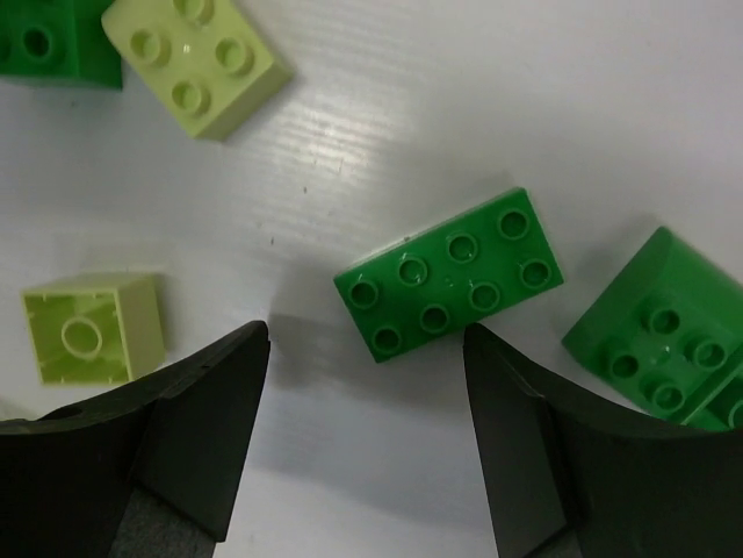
Moving straight along its axis, the tool tip reaches the level of the dark green lego @ 485,260 after 0.007 m.
The approach-axis offset between the TCP and the lime brick @ 210,69 is 0.037 m.
To line the gripper up with the lime brick @ 210,69, it needs to move 0.040 m to the left.
Taken left-right from the claw, the dark green lego @ 485,260 is located 0.036 m to the right.
